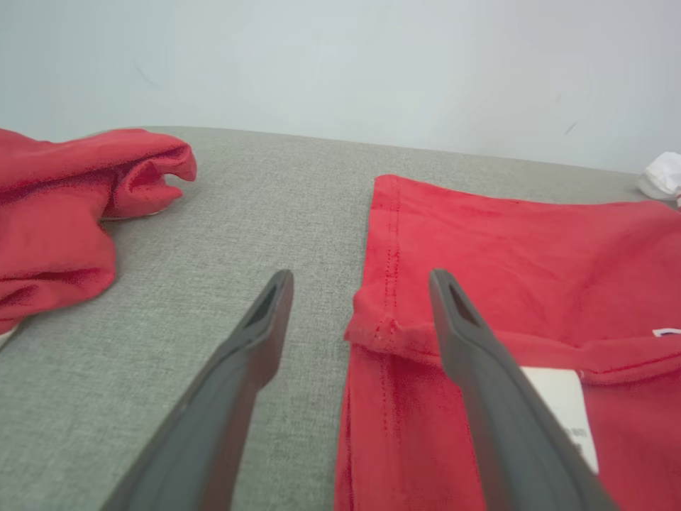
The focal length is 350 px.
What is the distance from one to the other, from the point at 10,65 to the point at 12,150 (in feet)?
1.557

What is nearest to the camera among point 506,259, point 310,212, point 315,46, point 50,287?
point 50,287

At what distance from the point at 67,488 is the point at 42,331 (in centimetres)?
7.5

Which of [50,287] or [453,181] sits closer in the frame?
[50,287]

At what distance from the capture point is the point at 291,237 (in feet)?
0.685

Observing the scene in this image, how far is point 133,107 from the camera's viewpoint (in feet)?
1.652

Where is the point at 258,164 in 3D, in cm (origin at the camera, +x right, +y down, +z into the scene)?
(-6.7, -7.5, 28.8)

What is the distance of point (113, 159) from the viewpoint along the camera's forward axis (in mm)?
195

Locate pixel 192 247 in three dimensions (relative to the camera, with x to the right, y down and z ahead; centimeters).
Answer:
(-8.4, -0.5, 20.0)

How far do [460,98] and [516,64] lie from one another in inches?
3.04

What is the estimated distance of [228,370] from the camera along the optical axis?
74 millimetres

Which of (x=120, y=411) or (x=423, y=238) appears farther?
(x=423, y=238)

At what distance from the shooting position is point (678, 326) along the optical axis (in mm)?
156

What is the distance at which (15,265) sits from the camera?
14.6 centimetres

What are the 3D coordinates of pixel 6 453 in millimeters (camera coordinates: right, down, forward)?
(-121, 72, 119)

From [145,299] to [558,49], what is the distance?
52.4 centimetres

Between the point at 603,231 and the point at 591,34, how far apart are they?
35.1 centimetres

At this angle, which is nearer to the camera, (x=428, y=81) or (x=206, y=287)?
(x=206, y=287)

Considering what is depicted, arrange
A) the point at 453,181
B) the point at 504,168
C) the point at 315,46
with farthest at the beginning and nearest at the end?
the point at 315,46 > the point at 504,168 > the point at 453,181

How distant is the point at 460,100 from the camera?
0.462 meters

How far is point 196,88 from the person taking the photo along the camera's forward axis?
48.3 centimetres

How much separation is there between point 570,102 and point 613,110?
0.063m

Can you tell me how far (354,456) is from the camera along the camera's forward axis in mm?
112
